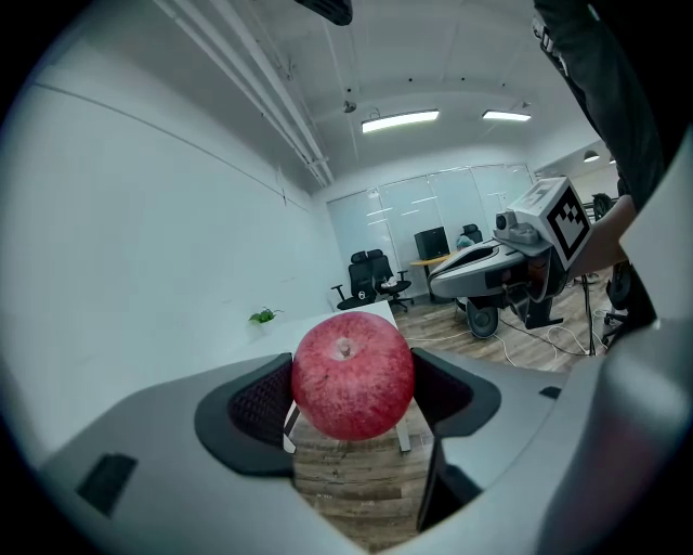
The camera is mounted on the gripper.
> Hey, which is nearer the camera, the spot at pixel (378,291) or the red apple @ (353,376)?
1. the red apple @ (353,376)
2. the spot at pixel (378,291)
1
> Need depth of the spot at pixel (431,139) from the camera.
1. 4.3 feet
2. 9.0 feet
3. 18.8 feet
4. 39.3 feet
2
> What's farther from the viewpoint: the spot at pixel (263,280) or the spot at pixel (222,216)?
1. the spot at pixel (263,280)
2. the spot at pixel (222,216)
1
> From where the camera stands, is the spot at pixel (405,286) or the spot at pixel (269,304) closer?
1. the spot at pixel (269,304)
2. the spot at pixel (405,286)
1
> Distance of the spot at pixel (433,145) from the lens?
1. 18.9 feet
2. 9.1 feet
2
